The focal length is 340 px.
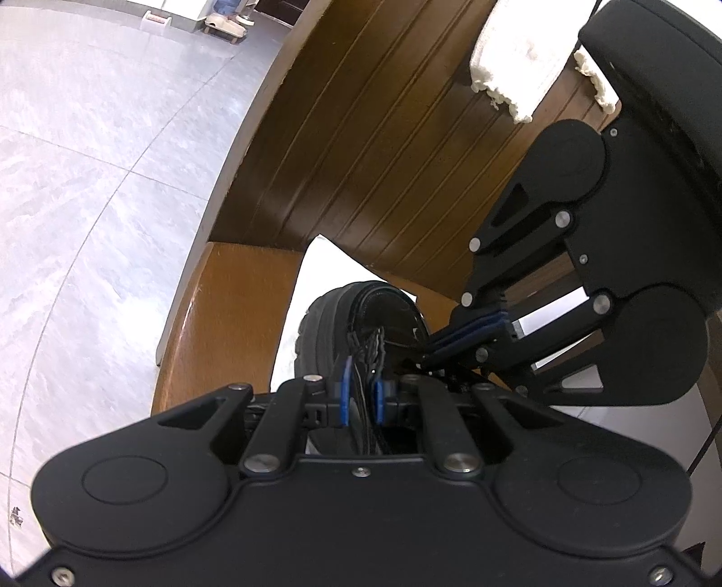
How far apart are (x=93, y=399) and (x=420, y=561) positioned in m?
0.62

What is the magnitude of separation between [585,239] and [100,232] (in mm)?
952

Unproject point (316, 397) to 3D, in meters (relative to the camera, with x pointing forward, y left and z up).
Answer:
(0.105, 0.017, -0.034)

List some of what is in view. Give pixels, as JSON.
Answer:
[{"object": "glossy black shoe", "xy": [361, 306]}, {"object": "wooden chair seat", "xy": [226, 317]}, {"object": "white towel", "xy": [519, 54]}]

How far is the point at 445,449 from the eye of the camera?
64mm

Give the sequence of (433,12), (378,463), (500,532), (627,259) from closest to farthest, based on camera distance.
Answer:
1. (500,532)
2. (378,463)
3. (627,259)
4. (433,12)

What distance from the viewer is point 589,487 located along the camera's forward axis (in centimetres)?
4.5

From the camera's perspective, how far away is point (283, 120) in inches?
8.78

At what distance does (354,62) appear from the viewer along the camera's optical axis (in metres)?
0.20

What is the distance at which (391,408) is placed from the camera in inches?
4.20

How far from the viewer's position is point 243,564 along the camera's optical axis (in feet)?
0.11

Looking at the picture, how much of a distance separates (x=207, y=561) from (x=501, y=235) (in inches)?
5.95

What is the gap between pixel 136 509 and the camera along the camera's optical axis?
0.04m

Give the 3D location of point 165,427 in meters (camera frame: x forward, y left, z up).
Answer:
(0.066, 0.048, -0.032)

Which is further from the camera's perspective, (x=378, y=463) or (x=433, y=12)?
(x=433, y=12)

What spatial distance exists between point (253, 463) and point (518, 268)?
0.12 meters

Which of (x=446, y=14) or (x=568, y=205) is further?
(x=446, y=14)

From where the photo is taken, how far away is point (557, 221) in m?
0.11
